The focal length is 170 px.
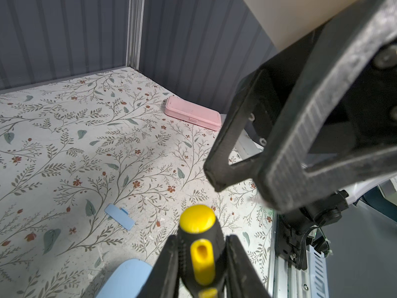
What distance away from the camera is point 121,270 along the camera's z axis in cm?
21.8

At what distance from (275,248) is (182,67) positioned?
0.635 m

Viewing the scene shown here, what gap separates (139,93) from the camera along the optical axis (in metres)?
0.592

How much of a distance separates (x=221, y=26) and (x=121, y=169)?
20.23 inches

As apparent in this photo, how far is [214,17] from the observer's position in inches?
21.31

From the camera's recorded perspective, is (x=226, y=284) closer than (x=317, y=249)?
Yes

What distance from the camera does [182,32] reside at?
60.6 cm

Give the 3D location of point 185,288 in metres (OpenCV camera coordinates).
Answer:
(-0.005, 0.047, 0.060)

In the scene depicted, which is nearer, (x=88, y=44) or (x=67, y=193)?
(x=67, y=193)

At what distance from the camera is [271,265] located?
1.077 feet

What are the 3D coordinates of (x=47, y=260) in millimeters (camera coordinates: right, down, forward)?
(-207, 143, 231)

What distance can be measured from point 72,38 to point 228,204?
635 mm

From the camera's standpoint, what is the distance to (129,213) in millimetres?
308

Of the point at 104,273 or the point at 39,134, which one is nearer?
the point at 104,273

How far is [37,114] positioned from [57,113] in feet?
0.115

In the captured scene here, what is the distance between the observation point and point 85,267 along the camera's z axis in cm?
23.9

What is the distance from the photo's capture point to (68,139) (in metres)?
0.371
